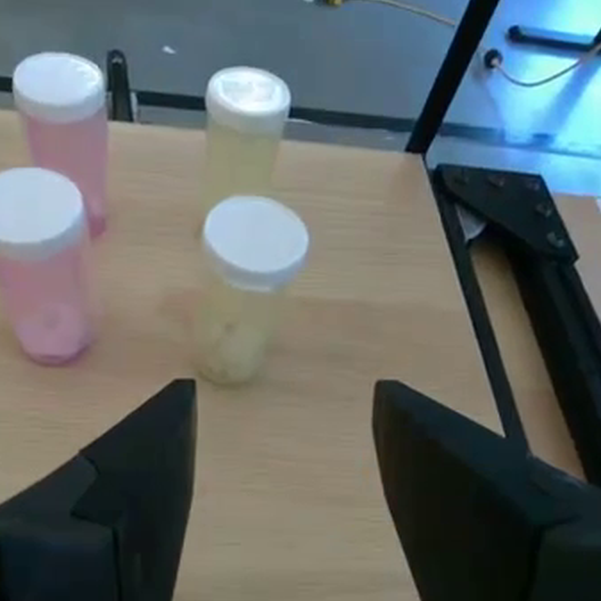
Query: Along the tool's pointing axis, how far past the tip is the medicine bottles at pixel (x=250, y=288)?
Result: 3.8 cm
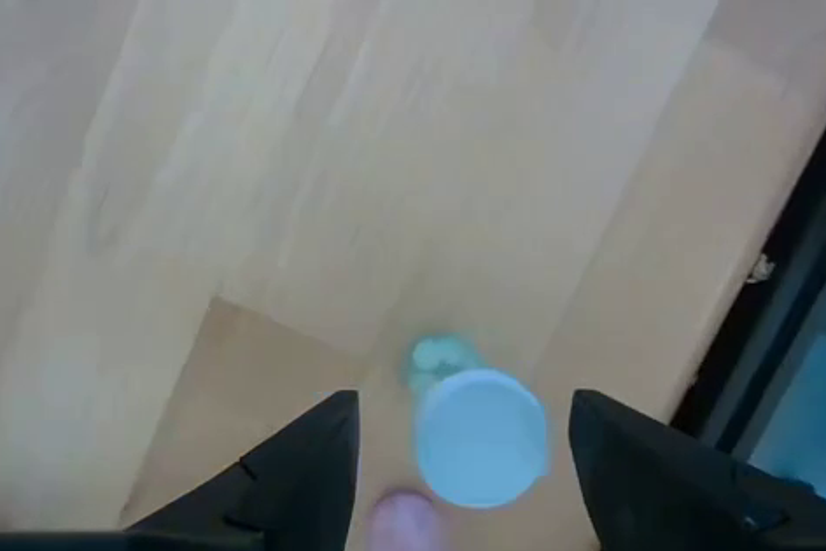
Query: Along the tool's pointing axis, how far past the tip is the green-capped bottle at pixel (x=438, y=357)?
Result: 5.4 cm
